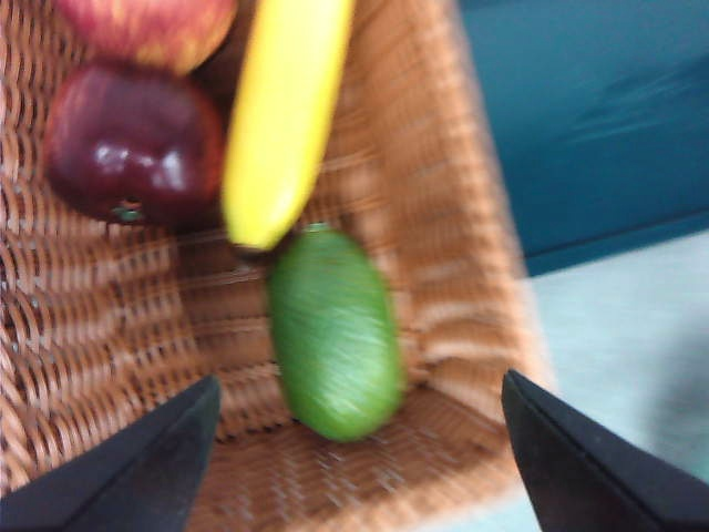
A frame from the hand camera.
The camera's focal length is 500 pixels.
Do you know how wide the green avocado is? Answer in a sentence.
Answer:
The width of the green avocado is 4.6 centimeters.
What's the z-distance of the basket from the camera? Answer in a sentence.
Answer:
The z-distance from the camera to the basket is 21.7 centimeters.
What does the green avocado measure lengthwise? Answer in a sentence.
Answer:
From one end to the other, the green avocado is roughly 8.3 centimeters.
